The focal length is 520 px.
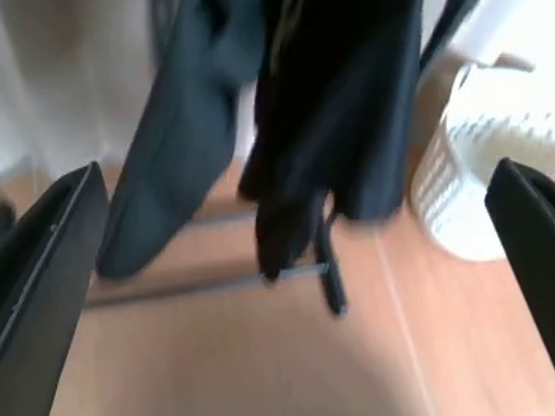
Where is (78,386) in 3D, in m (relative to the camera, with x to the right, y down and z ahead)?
(-0.418, 0.375, 1.065)

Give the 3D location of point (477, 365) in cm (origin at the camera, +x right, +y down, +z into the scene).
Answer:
(47.2, 37.4, 123.2)

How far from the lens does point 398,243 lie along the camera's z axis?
4.392ft

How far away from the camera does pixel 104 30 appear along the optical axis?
0.887m

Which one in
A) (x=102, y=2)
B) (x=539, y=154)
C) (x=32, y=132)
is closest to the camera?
(x=102, y=2)

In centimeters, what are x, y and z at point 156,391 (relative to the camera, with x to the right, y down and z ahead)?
(-25.9, 39.0, 108.8)

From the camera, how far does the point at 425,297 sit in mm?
1286

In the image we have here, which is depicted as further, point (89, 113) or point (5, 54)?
point (89, 113)

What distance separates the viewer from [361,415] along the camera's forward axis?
113.8cm

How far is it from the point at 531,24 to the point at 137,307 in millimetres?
1095

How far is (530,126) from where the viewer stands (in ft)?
4.361

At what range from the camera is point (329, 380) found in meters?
1.160

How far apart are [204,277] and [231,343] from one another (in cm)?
17.0

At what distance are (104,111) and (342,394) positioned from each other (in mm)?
820

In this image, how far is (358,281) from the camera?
4.186ft

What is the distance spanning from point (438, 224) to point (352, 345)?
0.365m

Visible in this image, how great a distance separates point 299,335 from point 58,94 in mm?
738

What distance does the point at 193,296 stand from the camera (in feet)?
3.911

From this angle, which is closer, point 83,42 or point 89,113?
point 83,42

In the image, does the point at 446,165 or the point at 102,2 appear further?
the point at 446,165

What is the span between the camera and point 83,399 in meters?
1.056

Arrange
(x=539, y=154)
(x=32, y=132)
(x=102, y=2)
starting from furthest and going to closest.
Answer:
1. (x=539, y=154)
2. (x=32, y=132)
3. (x=102, y=2)

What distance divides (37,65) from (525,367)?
125.9 cm
